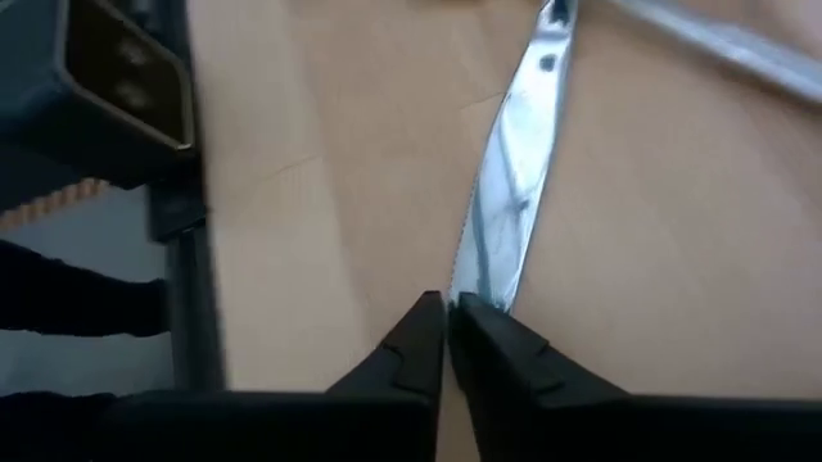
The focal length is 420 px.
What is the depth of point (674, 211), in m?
0.103
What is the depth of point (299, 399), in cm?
3.4
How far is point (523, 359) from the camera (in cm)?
6.7
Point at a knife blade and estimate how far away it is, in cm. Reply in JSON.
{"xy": [504, 205], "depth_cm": 11.3}
